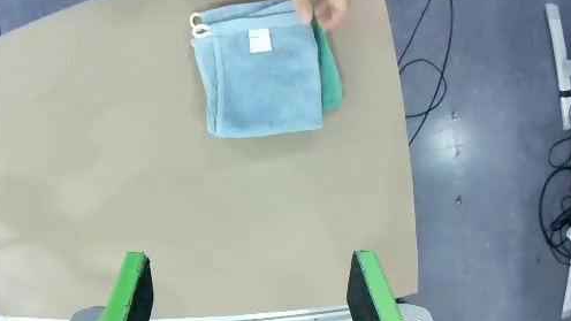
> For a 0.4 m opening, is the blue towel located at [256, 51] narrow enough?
yes
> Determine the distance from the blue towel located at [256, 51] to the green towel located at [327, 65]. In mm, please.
I get 107 mm.
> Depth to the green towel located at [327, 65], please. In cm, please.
About 58.3 cm.
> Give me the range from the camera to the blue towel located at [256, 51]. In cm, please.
About 59.9 cm.
